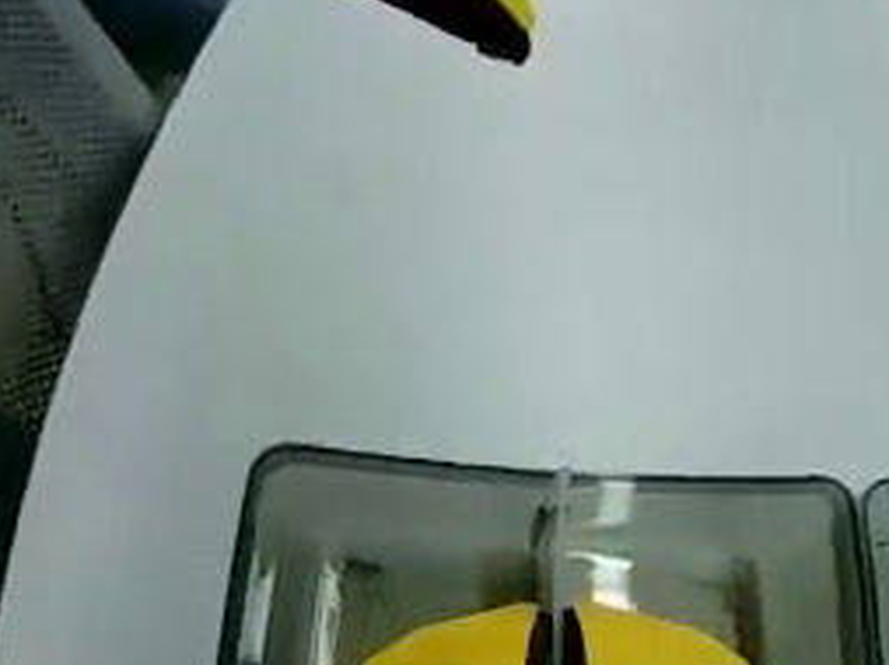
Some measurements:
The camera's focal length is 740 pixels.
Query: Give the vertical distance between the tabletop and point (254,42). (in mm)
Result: 0
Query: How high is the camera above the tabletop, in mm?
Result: 175
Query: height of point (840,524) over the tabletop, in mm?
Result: 40
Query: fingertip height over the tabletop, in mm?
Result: 40
